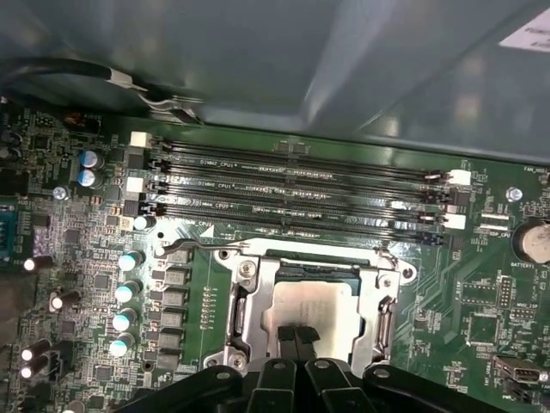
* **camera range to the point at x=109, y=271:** 6.6 inches
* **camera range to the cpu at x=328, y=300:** 6.5 inches
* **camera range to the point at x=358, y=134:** 6.4 inches
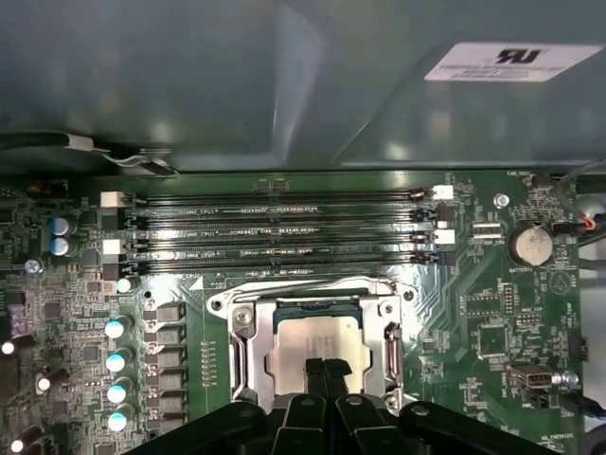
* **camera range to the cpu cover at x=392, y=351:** 7.1 inches
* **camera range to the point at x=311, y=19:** 2.5 inches
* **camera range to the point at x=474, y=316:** 7.6 inches
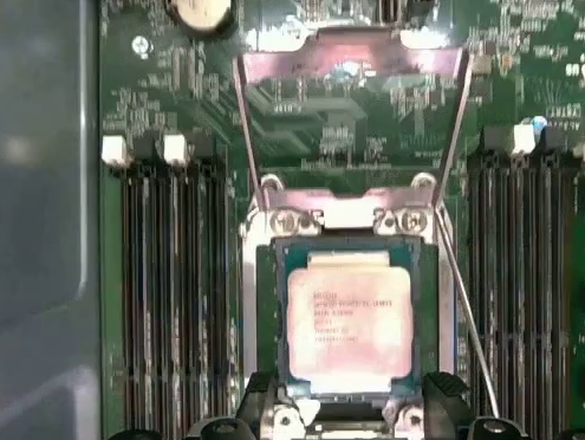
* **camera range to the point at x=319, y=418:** 6.7 inches
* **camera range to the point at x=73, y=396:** 6.6 inches
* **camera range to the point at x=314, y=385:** 6.4 inches
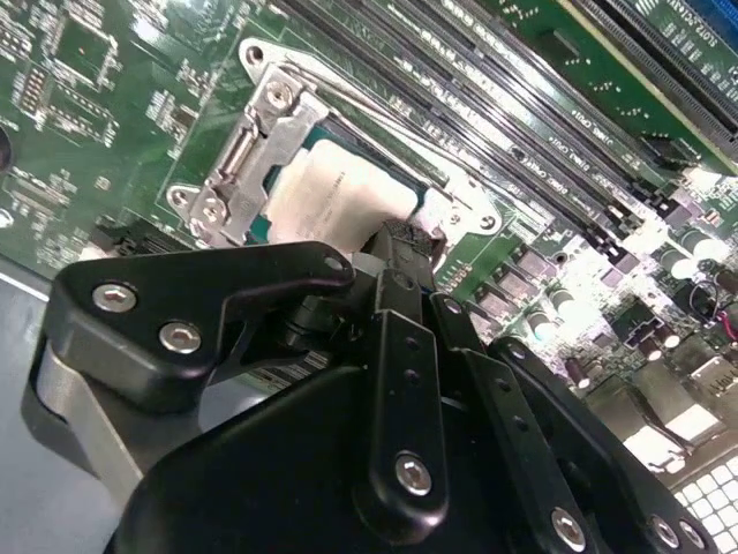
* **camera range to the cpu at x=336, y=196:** 6.0 inches
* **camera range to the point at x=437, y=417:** 3.0 inches
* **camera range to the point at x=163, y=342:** 2.7 inches
